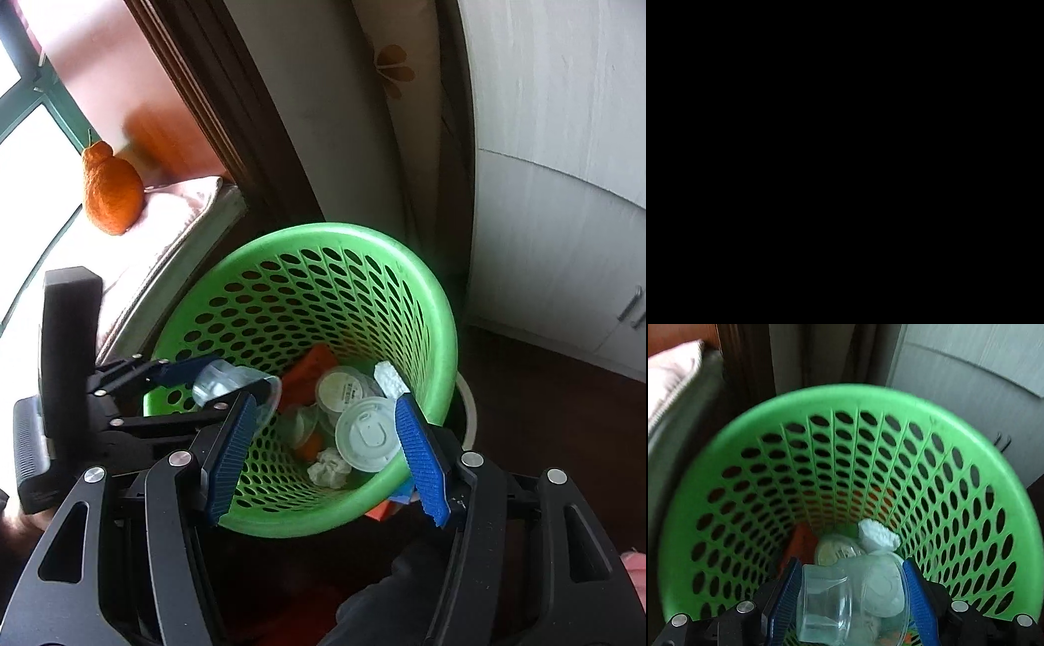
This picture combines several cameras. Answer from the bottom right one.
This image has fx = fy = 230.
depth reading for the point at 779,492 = 0.246 m
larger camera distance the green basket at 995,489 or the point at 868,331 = The point at 868,331
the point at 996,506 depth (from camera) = 0.168 m
